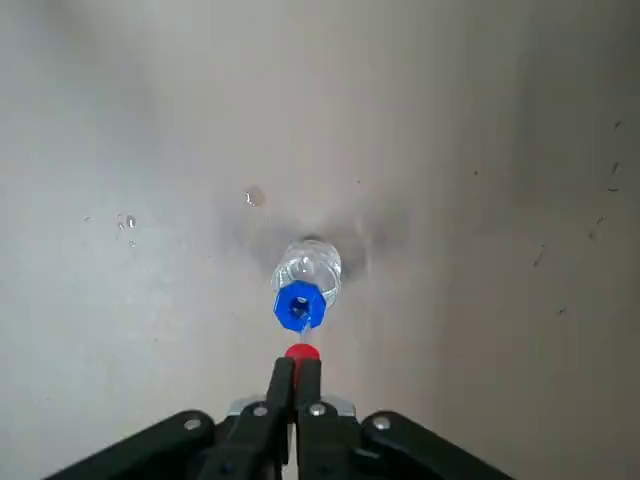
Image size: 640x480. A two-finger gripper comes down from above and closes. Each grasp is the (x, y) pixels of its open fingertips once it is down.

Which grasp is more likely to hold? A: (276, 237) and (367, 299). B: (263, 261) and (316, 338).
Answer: B

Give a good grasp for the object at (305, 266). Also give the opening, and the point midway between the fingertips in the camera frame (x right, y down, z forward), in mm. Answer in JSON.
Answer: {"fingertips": [[267, 275], [346, 302]], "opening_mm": 62, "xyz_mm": [-11, 36, 292]}

